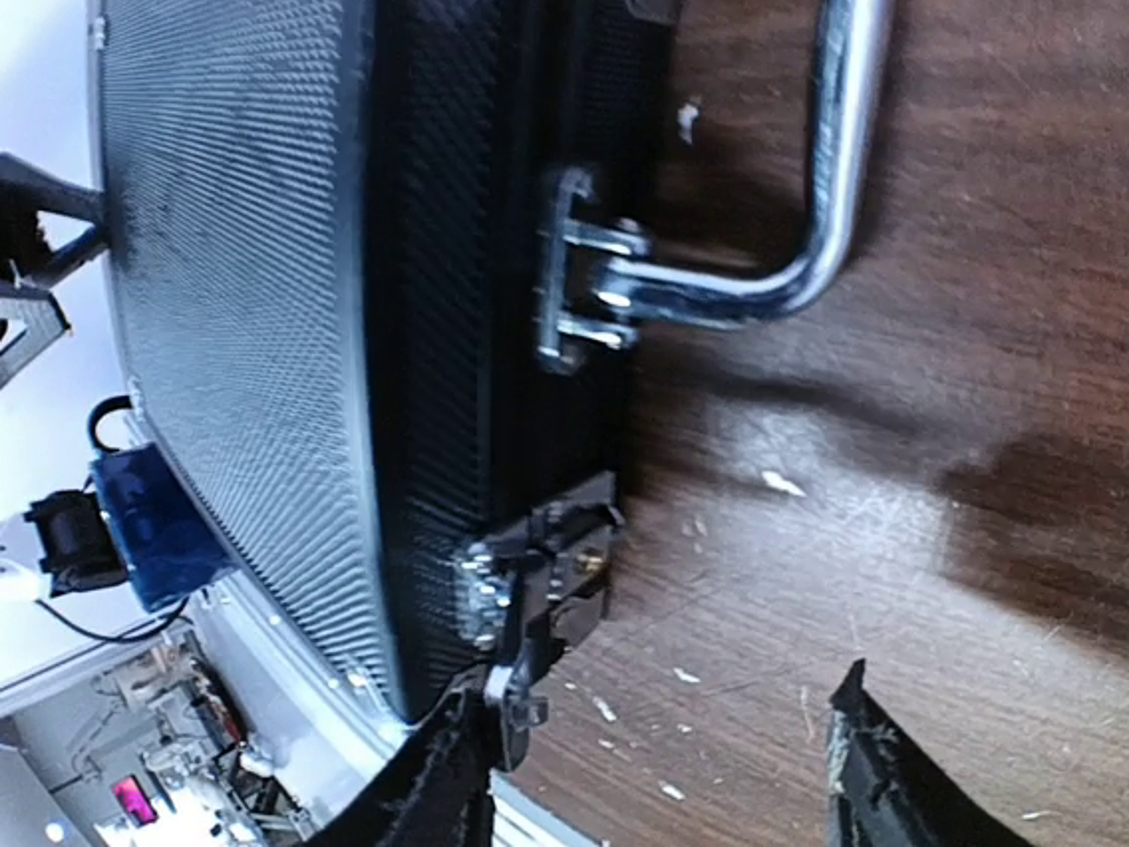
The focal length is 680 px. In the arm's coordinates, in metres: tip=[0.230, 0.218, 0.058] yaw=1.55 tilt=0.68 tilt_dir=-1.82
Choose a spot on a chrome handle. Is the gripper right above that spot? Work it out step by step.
Chrome handle: pixel (843, 134)
Spot straight below the gripper: (799, 588)
Offset right in the image ≈ 0.008 m
Offset up in the image ≈ 0.084 m
Image right, in the arm's axes = (cos(yaw), sin(yaw)) = (cos(1.55), sin(1.55)) = (0.021, 1.000)
Image up, in the arm's axes = (-sin(yaw), cos(yaw)) = (-1.000, 0.021)
Move = offset right * image right + offset up * image up = 0.008 * (0.021, 1.000) + 0.084 * (-1.000, 0.021) = (-0.084, 0.010) m
Target = tip + move = (0.230, 0.218) + (-0.084, 0.010) = (0.146, 0.228) m
Length of the move = sqrt((-0.084)^2 + 0.010^2) = 0.085 m
Lined up (within 0.02 m)? 0.085 >= 0.02, so no
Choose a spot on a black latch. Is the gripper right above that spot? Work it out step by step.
Black latch: pixel (537, 569)
Spot straight below the gripper: (799, 588)
Offset right in the image ≈ -0.033 m
Offset up in the image ≈ 0.011 m
Image right, in the arm's axes = (cos(yaw), sin(yaw)) = (cos(1.55), sin(1.55)) = (0.021, 1.000)
Image up, in the arm's axes = (-sin(yaw), cos(yaw)) = (-1.000, 0.021)
Move = offset right * image right + offset up * image up = -0.033 * (0.021, 1.000) + 0.011 * (-1.000, 0.021) = (-0.012, -0.033) m
Target = tip + move = (0.230, 0.218) + (-0.012, -0.033) = (0.218, 0.185) m
Length of the move = sqrt((-0.012)^2 + (-0.033)^2) = 0.035 m
Lined up (within 0.02 m)? 0.035 >= 0.02, so no
